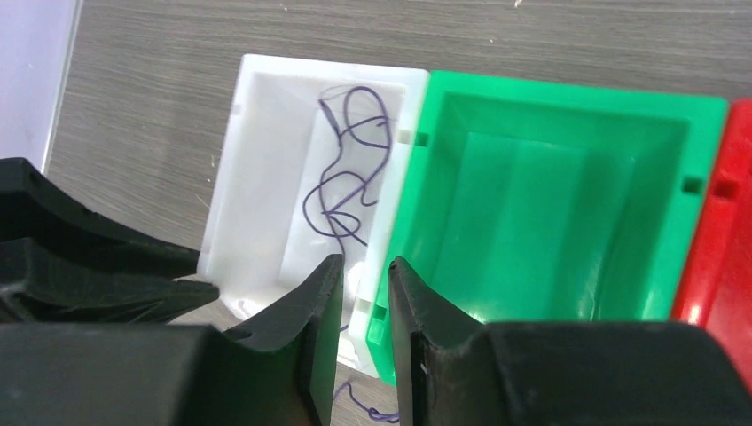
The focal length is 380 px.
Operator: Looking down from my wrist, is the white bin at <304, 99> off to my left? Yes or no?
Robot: yes
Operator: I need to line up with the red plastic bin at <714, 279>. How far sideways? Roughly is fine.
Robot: right: 14 cm
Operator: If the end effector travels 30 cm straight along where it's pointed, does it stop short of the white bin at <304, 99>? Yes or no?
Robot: no
